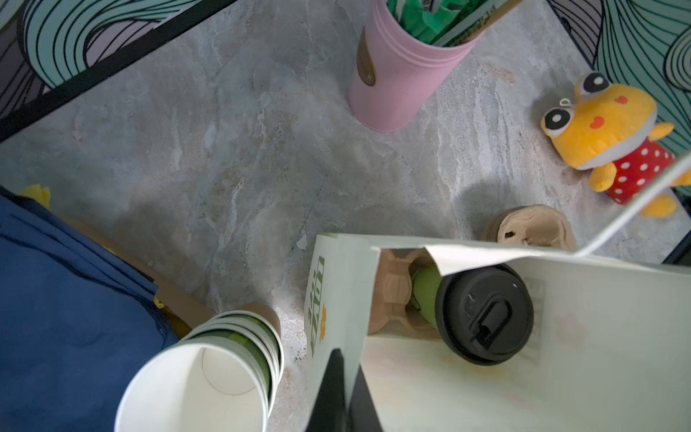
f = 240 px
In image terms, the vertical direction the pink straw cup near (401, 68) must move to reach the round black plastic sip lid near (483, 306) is down.
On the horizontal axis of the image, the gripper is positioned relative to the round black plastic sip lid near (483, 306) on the left.
